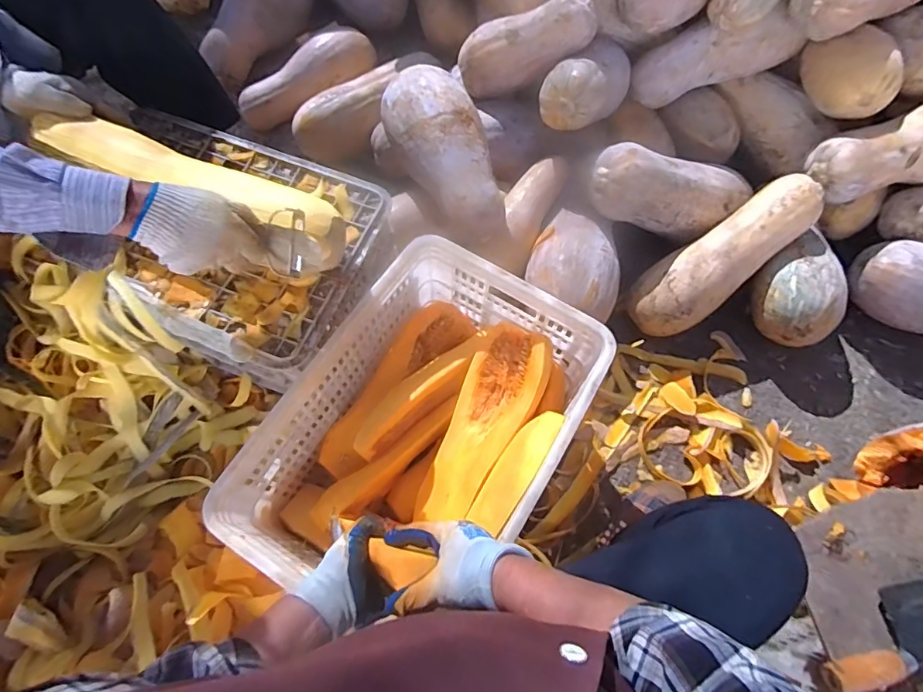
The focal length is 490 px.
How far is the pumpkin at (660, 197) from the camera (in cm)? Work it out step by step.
Edge pixels: (590, 168), (738, 208)
Physical size ~ 30.8 cm
Size in the image = sqrt((738 - 590)**2 + (208 - 168)**2) = 153 px
Distance from the camera = focal length * physical size / size in the image = 490 * 30.8 / 153 = 98.6 cm
